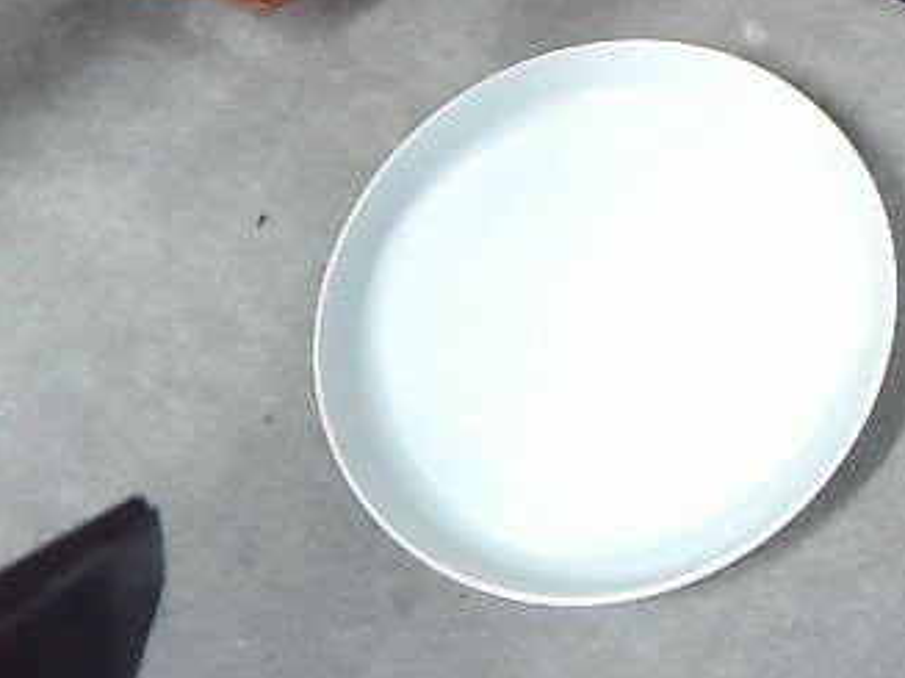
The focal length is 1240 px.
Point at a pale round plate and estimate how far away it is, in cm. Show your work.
Position in the image: (610, 294)
Endpoints: (392, 536), (818, 109)
Size in pixels = √((818 - 392)² + (536 - 109)²) = 603 px
Real size ≈ 18.4 cm
Distance from the camera = focal length × real size / size in pixels = 1240 × 18.4 / 603 = 37.8 cm
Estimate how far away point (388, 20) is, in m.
0.479
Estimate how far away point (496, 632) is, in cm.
36.6
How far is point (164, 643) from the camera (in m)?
0.395
